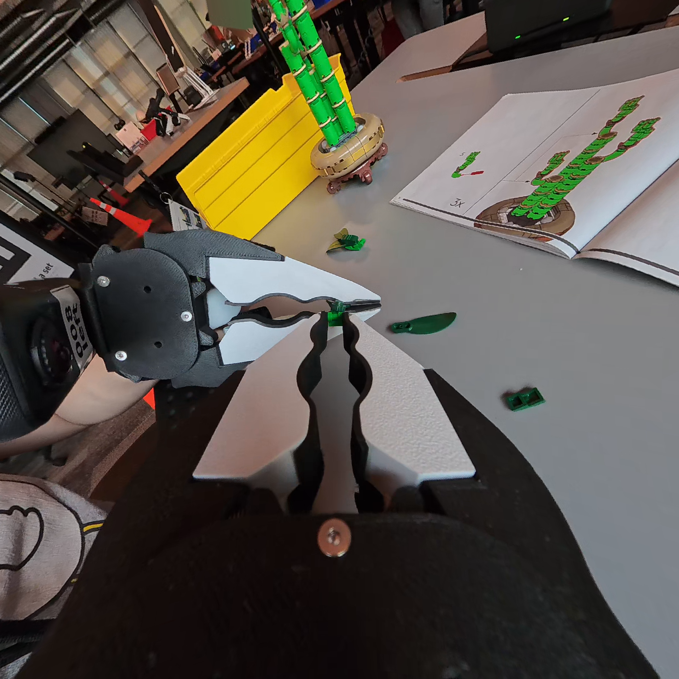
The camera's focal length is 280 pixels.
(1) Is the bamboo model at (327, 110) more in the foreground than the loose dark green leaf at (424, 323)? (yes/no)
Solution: No.
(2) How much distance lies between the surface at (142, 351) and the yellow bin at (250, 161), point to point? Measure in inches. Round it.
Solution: Looks like 14 in.
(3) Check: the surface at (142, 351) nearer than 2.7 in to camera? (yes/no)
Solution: No.
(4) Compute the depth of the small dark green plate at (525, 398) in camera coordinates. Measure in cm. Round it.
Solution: The camera is 16 cm from the small dark green plate at (525, 398).
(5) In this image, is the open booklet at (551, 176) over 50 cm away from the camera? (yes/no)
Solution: No.
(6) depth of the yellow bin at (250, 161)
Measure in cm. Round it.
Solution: I'd say 40 cm.
